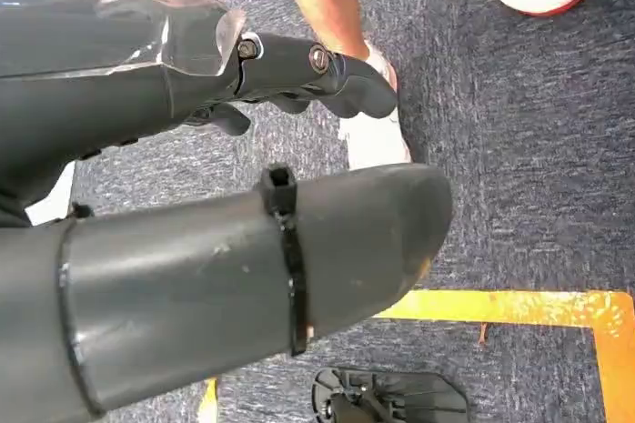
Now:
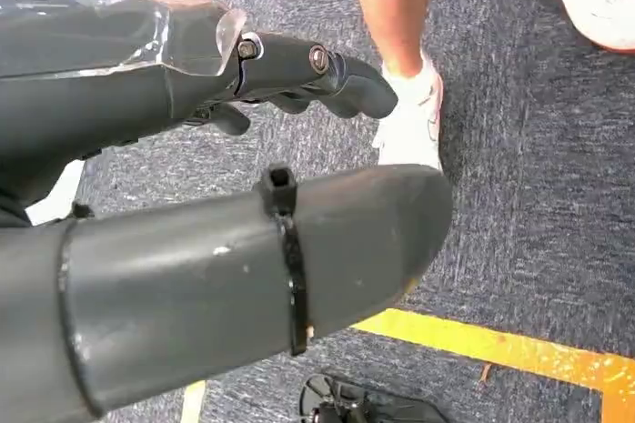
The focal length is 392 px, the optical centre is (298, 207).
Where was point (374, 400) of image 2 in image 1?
[383, 383]
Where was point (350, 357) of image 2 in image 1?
[353, 345]
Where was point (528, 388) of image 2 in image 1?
[525, 340]
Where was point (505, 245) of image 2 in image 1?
[479, 208]
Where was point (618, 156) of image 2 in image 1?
[563, 108]
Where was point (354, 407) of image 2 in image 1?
[364, 390]
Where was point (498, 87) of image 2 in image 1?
[446, 66]
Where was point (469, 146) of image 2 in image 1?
[430, 124]
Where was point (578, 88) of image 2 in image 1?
[516, 54]
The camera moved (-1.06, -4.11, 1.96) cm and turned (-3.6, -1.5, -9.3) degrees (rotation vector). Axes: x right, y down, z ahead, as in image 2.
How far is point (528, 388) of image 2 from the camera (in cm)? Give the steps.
Same point in image 1: (525, 340)
Lens distortion: small
With the camera's turn undone = (525, 340) rotated by (3.6, 1.5, 9.3) degrees = (511, 350)
Disparity in y = 350 - 388 = -38 px
Pixels from centre = 350 - 207 = 143 px
Depth = (focal length · move down - pixels from centre · move ahead) / disparity = (392 · (-4.11) - 143 · 1.96) / (-38) = (-1611.12 - 280.28) / (-38) = -1891.4 / (-38) = 49.8 cm
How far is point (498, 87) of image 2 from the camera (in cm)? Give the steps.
Same point in image 1: (446, 66)
Lens distortion: small
With the camera's turn undone = (446, 66) rotated by (3.6, 1.5, 9.3) degrees = (485, 64)
Disparity in y = 64 - 87 = -23 px
Pixels from centre = 64 - 207 = -143 px
Depth = (focal length · move down - pixels from centre · move ahead) / disparity = (392 · (-4.11) - (-143) · 1.96) / (-23) = (-1611.12 - (-280.28)) / (-23) = -1330.84 / (-23) = 57.9 cm
